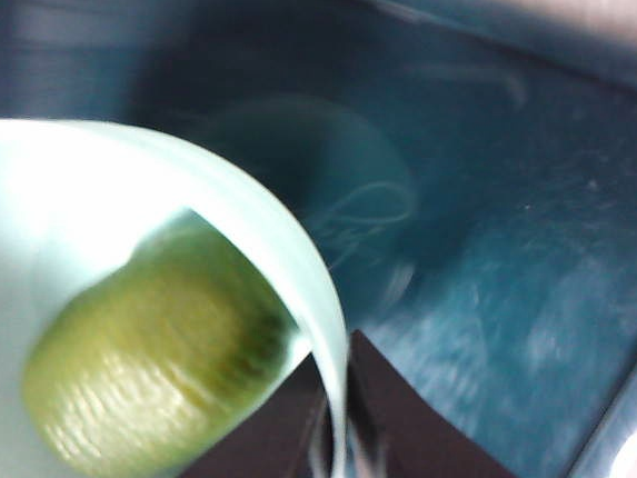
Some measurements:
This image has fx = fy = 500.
In this image, is point column 2, row 43 over 4 in away from the camera? -> Yes.
the camera and point column 250, row 338 less than 11 in apart? -> Yes.
Camera distance of point column 23, row 300, in inches? -> ~5.7 in.
Give the depth of point column 179, row 89 relative to the camera. Measure in inches. -> ~6.6 in.
From where this photo was taken, how far away is point column 422, row 474, in inches? -> ~2.7 in.
Do you think point column 250, row 468 or point column 591, row 183 is closer to the camera? -> Point column 250, row 468.
